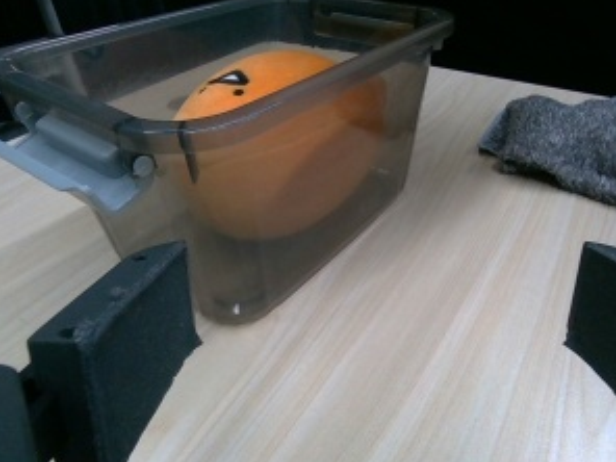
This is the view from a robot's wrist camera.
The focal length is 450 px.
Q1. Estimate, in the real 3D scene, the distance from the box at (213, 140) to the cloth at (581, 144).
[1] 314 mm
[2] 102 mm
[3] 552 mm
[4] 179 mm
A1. 1

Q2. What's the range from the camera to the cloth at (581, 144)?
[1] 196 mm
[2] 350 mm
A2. 2

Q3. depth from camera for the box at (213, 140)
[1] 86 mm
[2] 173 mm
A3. 2

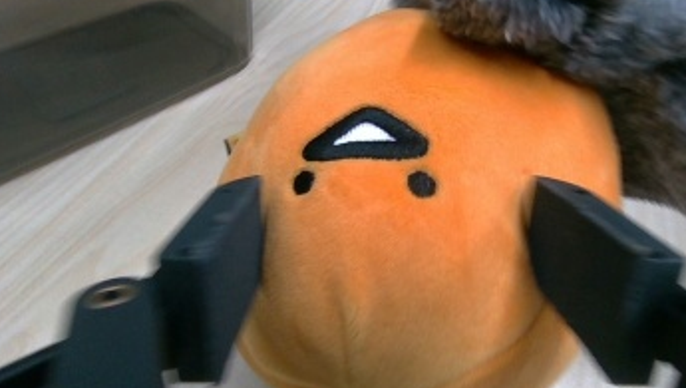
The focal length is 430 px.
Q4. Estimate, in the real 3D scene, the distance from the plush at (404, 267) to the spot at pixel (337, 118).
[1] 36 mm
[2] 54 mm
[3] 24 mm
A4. 1

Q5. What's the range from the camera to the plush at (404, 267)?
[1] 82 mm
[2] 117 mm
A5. 1

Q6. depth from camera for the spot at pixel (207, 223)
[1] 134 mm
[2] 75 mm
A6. 2

